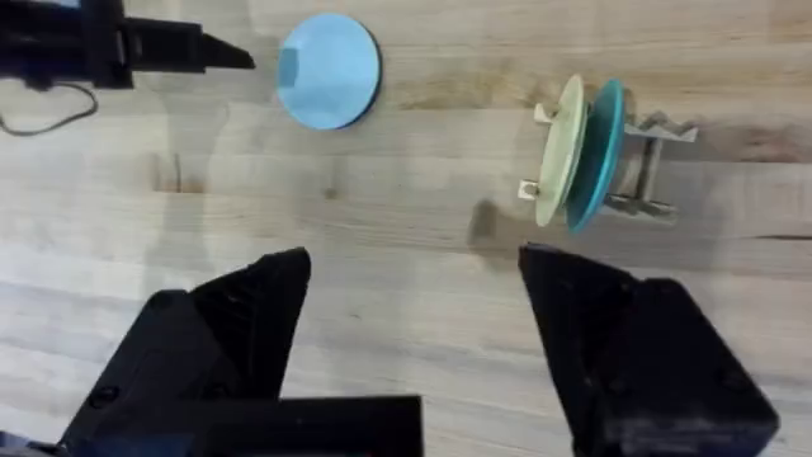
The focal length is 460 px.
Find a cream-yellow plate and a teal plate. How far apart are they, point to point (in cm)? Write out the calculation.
Cream-yellow plate: pixel (565, 137), depth ~ 32.6 cm
Teal plate: pixel (604, 122), depth ~ 30.7 cm
Gap in the image plane ~ 2.1 cm
Depth gap = 32.6 - 30.7 = 1.9 cm
Straight-line distance = sqrt(gap in the image plane**2 + depth gap**2) = sqrt(2.1**2 + 1.9**2) = 2.8 cm
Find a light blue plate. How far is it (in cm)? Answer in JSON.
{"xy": [327, 74], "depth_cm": 47.0}
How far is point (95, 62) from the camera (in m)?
0.335
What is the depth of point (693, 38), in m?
0.372
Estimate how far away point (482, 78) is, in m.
0.427
